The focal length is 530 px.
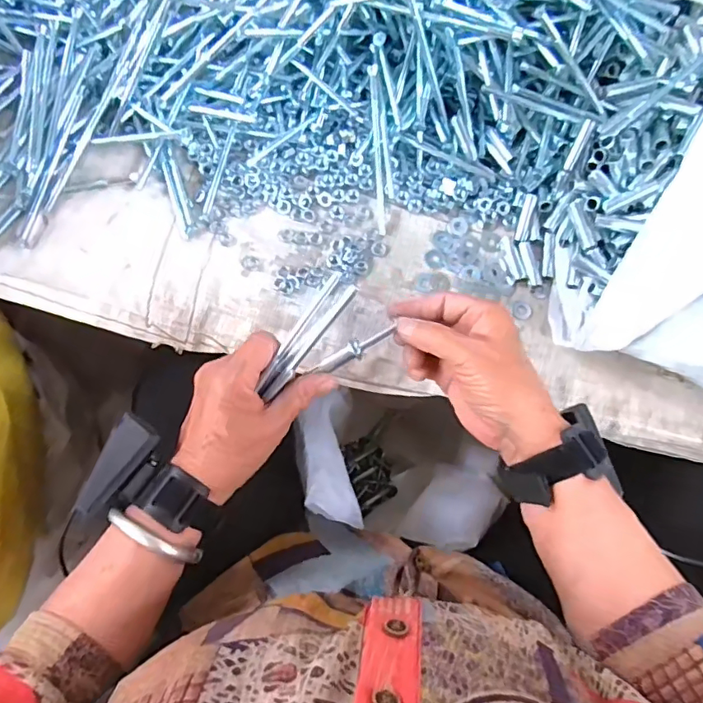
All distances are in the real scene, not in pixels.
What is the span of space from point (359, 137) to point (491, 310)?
0.780ft

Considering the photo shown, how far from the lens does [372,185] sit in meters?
0.500

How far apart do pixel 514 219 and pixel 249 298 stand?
25.4 centimetres

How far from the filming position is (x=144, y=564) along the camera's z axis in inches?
13.44

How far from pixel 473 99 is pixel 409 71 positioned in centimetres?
7.0

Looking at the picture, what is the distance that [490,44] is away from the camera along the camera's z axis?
18.08 inches

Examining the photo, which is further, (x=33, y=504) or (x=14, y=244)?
(x=33, y=504)

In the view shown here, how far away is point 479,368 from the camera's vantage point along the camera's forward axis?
13.86 inches

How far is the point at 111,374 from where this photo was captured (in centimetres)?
69.3

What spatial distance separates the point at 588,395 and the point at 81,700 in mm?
416

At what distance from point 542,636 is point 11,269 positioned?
1.610 feet

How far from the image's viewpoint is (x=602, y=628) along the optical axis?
1.023ft

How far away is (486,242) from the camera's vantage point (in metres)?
0.491

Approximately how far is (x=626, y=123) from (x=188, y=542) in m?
0.480

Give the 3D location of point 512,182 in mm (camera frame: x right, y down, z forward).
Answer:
(150, -158, 492)

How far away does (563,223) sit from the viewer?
47.5cm

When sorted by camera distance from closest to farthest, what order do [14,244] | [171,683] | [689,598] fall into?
[171,683], [689,598], [14,244]

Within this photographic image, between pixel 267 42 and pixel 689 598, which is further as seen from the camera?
pixel 267 42

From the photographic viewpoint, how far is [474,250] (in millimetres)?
489

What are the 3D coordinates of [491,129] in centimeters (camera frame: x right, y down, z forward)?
(13.0, -20.7, 49.1)

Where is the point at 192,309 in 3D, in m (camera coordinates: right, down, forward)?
(-0.138, -0.036, 0.455)

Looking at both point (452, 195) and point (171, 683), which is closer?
point (171, 683)

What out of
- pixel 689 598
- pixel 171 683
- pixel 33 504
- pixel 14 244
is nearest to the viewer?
pixel 171 683
